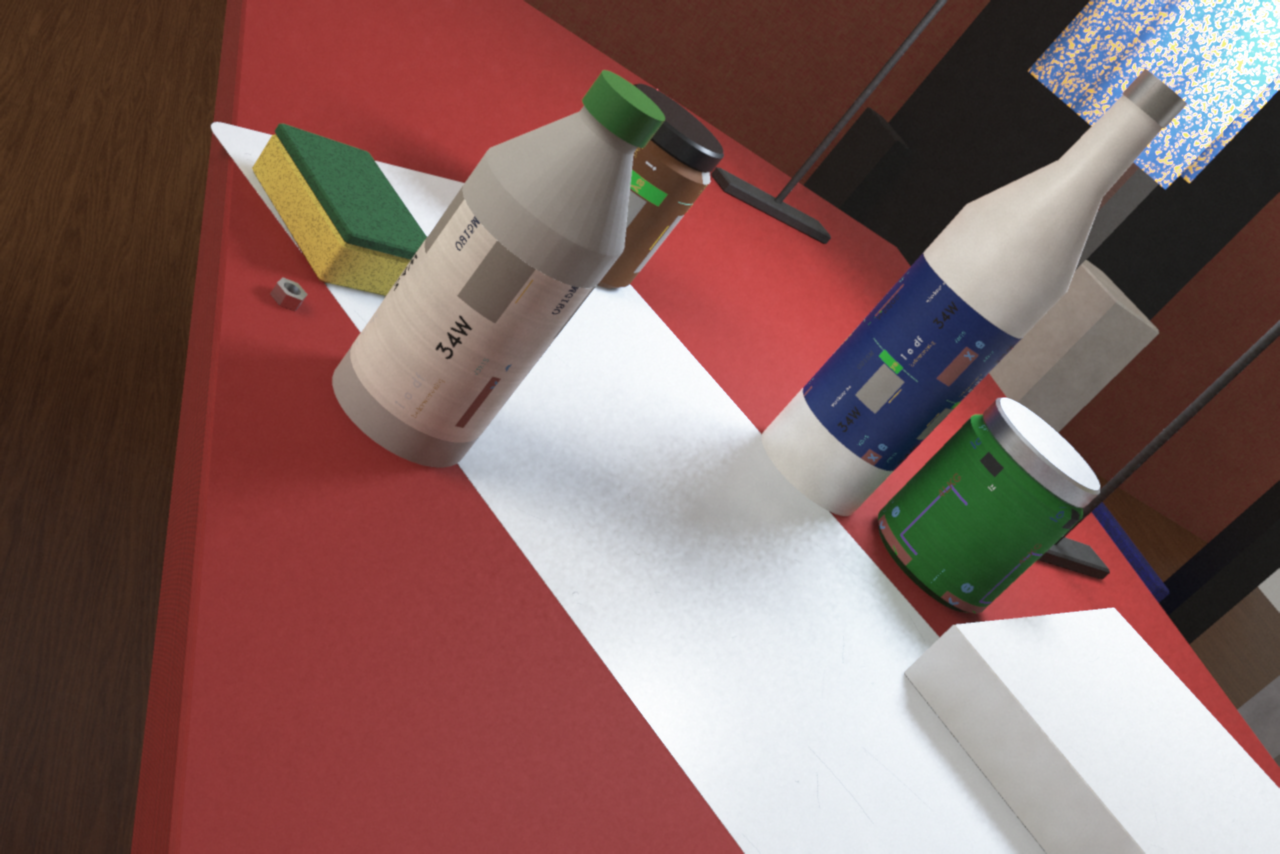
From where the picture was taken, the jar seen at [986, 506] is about 30 inches away.
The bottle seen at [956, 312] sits 29 inches from the camera.
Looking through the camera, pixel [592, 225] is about 19 inches away.
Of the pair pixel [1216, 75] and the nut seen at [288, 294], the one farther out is pixel [1216, 75].
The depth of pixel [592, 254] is 20 inches.
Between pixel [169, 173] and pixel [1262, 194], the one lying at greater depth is pixel [1262, 194].
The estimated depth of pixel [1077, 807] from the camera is 25 inches.
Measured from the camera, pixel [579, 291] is 20 inches away.
